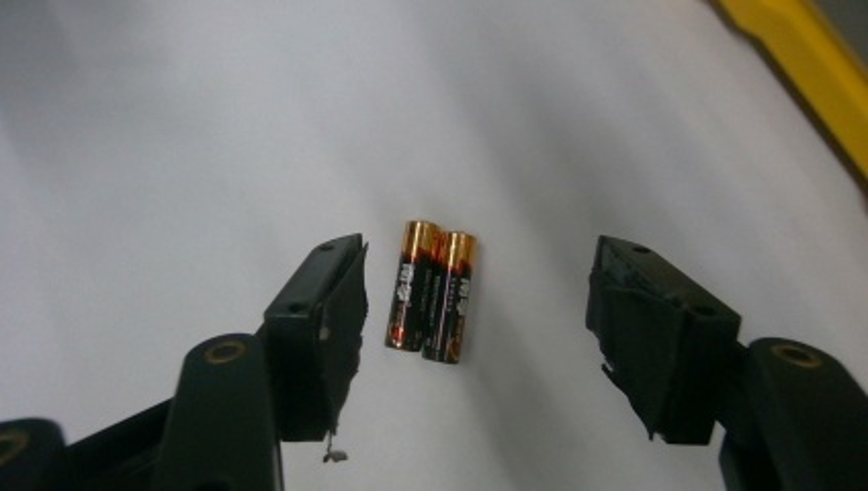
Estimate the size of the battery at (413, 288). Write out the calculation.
Actual span ≈ 4.8 cm
Edge pixels: (403, 347), (425, 221)
Span in pixels = √((425 − 403)² + (347 − 221)²) = 128 px
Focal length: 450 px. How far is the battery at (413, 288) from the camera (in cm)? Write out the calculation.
Distance = focal length × actual span ÷ span in pixels = 450 × 4.8 ÷ 128 = 16.9 cm
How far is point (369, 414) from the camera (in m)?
0.174
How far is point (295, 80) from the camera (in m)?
0.196
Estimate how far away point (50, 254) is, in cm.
18.5
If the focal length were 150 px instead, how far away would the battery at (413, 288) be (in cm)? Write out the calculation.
Distance = focal length × actual span ÷ span in pixels = 150 × 4.8 ÷ 128 = 5.6 cm
